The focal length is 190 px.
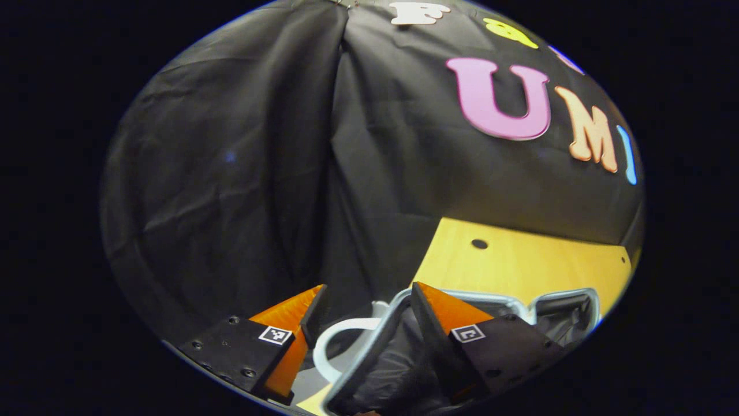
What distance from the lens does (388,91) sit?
46.7cm

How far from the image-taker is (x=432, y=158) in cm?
51.7

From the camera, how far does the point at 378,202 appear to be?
658mm

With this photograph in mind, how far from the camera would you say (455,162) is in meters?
0.49

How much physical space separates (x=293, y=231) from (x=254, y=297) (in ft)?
0.98

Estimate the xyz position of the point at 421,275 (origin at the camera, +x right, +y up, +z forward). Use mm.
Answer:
(111, -153, 356)

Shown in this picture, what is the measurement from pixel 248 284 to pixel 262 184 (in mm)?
360

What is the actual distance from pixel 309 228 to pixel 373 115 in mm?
479

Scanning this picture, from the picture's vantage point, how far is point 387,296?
85.7 centimetres

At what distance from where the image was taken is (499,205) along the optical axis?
474 millimetres

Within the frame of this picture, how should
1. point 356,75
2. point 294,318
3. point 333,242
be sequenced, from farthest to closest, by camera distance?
point 333,242
point 356,75
point 294,318

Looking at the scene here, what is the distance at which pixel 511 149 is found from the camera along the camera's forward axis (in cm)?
38.0

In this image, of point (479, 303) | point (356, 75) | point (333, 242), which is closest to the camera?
point (479, 303)

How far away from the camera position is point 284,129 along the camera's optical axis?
1.538 feet

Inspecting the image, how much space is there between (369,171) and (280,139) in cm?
31.5

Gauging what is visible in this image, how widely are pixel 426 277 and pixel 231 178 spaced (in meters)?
0.56

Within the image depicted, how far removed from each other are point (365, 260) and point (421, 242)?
26.6 centimetres

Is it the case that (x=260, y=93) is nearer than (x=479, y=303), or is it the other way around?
(x=479, y=303)

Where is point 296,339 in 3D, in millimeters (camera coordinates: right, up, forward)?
(-36, -73, 65)

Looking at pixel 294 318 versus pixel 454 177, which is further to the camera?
pixel 454 177

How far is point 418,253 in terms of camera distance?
2.298ft

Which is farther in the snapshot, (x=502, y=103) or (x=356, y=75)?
(x=356, y=75)

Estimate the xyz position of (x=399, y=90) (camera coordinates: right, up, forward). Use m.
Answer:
(0.095, 0.421, 0.450)
